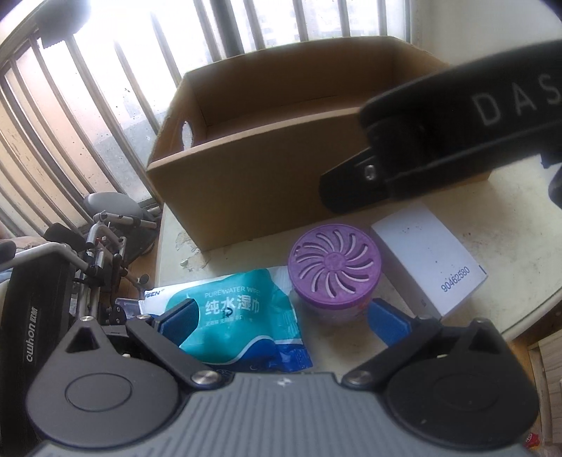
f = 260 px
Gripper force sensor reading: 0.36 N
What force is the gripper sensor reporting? 0.36 N
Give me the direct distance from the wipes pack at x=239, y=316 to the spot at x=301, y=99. About 40.7 centimetres
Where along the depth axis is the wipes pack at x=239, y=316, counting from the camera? About 16.3 centimetres
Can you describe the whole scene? Several items sit on a pale tabletop in front of an open brown cardboard box, with black gripper parts in the foreground. Behind the table are metal bars with bright light coming through, and part of a bicycle is visible on the left.
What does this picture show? A black gripper is above a table holding an open cardboard box, a teal and blue pack, a container with a round purple top and a small white box.
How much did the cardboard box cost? Can't tell from the photo.
